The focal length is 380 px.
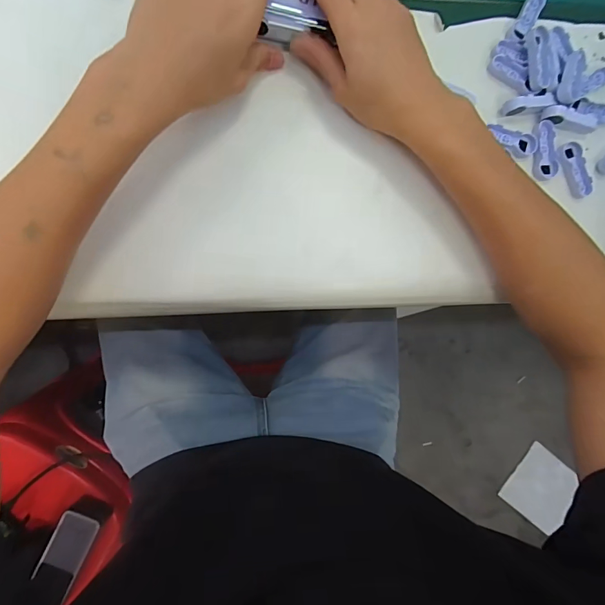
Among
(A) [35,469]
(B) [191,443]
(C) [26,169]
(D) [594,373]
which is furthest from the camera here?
(A) [35,469]

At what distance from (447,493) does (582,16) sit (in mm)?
1042

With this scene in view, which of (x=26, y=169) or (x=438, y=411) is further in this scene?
(x=438, y=411)

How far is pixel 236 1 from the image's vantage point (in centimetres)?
24.4

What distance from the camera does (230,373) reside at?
53.1cm

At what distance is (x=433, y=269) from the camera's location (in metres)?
0.32

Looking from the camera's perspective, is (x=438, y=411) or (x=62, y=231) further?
(x=438, y=411)

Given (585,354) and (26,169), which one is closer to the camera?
(26,169)

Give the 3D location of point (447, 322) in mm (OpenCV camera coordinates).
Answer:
(410, 57, 1076)

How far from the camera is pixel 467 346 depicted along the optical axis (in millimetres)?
1174

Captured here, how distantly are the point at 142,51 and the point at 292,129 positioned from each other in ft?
0.40

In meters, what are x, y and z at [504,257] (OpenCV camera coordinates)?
(0.160, -0.036, 0.302)

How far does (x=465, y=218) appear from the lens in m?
0.30

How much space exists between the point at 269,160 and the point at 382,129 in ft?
0.31

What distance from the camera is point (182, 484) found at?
1.163 ft

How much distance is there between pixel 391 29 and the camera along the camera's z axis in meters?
0.27

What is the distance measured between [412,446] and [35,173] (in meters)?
1.09

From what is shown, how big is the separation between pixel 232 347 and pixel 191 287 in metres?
0.68

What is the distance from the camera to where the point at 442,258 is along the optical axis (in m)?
0.32

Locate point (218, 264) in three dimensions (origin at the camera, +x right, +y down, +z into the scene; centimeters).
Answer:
(-7.1, -3.3, 32.3)

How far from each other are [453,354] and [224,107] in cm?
98.6

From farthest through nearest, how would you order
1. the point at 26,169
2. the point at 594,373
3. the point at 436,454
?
the point at 436,454 → the point at 594,373 → the point at 26,169

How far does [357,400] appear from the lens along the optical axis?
0.49m
